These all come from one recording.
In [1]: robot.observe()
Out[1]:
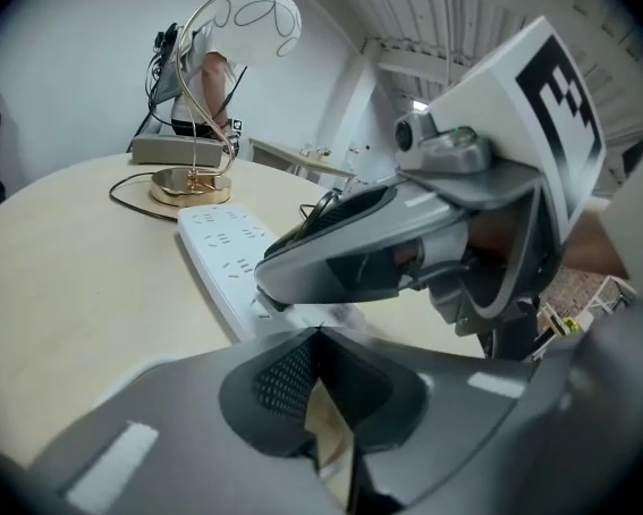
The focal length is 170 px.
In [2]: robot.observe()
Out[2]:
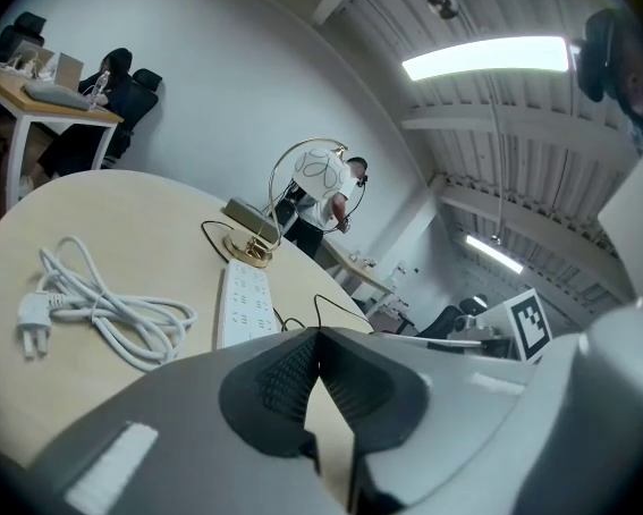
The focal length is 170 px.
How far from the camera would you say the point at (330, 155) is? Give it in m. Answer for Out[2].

Depth: 0.36 meters.

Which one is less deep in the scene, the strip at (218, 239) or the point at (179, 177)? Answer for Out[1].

the strip at (218, 239)

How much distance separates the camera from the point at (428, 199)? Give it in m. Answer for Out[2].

I'd say 2.71 meters.

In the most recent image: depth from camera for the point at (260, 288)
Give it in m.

The depth is 0.31 meters.

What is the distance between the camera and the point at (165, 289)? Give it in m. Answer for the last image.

Maybe 0.19 meters.

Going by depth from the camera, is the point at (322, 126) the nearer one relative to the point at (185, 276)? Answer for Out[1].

Nope

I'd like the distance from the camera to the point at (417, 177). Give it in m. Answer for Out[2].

It's 2.68 meters away.

